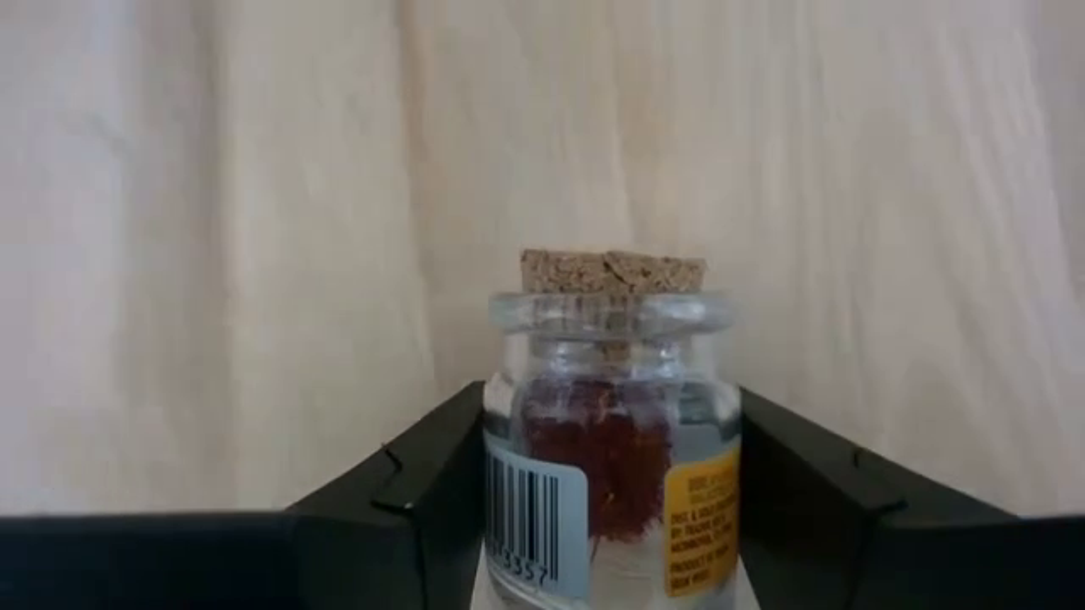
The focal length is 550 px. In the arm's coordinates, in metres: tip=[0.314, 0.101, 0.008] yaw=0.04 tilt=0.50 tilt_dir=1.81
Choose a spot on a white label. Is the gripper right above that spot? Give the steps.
White label: at (536, 490)
Where the gripper would land: (598, 401)
Error right in the picture: about -0.008 m
Error up in the picture: about -0.011 m
Picture right, in the arm's axes = (cos(yaw), sin(yaw)) = (cos(0.04), sin(0.04)) = (0.999, 0.040)
Picture up, in the arm's axes = (-sin(yaw), cos(yaw)) = (-0.040, 0.999)
Move = error right * picture right + error up * picture up = -0.008 * (0.999, 0.040) + (-0.011) * (-0.040, 0.999) = (-0.008, -0.011) m
Goal = tip + move = (0.314, 0.101) + (-0.008, -0.011) = (0.306, 0.090) m
Length of the move = sqrt((-0.008)^2 + (-0.011)^2) = 0.014 m
Lined up (within 0.02 m)? 0.014 < 0.02, so yes
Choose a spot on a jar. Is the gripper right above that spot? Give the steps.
Jar: at (612, 432)
Where the gripper would land: (598, 401)
Error right in the picture: about 0.003 m
Error up in the picture: about -0.002 m
Picture right, in the arm's axes = (cos(yaw), sin(yaw)) = (cos(0.04), sin(0.04)) = (0.999, 0.040)
Picture up, in the arm's axes = (-sin(yaw), cos(yaw)) = (-0.040, 0.999)
Move = error right * picture right + error up * picture up = 0.003 * (0.999, 0.040) + (-0.002) * (-0.040, 0.999) = (0.003, -0.002) m
Goal = tip + move = (0.314, 0.101) + (0.003, -0.002) = (0.317, 0.099) m
Length of the move = sqrt(0.003^2 + (-0.002)^2) = 0.004 m
Lined up (within 0.02 m)? 0.004 < 0.02, so yes
